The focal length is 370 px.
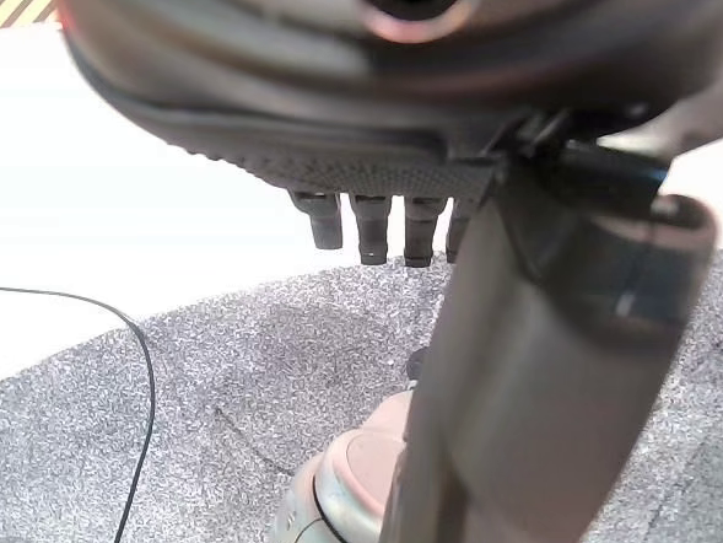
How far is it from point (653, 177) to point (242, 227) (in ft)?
1.735

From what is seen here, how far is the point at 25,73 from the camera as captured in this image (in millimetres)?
598

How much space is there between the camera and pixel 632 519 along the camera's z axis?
1.400 ft

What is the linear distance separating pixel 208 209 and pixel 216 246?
5.4 centimetres

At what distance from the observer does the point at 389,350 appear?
497 mm

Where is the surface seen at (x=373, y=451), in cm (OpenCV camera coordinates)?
(0.6, 9.2, 18.7)

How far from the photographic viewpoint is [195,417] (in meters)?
0.516

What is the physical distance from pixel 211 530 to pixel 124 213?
44.8 cm

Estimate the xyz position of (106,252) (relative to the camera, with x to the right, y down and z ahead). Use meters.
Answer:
(-0.356, -0.026, 0.556)

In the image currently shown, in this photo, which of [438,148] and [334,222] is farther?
[334,222]

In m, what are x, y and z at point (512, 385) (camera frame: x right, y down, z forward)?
(0.024, 0.018, 0.058)

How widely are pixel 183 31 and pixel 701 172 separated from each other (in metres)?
0.658

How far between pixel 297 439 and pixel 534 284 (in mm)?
508

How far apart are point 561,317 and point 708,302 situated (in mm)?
567

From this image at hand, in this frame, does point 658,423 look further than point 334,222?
Yes

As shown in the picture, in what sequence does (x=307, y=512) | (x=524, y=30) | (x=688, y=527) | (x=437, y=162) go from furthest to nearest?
(x=688, y=527) → (x=307, y=512) → (x=437, y=162) → (x=524, y=30)

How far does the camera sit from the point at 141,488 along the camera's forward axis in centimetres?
51.3

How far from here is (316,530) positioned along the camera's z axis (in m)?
0.170

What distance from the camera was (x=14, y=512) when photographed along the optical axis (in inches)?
20.80

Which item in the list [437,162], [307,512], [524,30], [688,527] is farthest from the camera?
[688,527]

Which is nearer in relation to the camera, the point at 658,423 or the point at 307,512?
the point at 307,512

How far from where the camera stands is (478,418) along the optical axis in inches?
2.46

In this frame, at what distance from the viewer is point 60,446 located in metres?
0.532
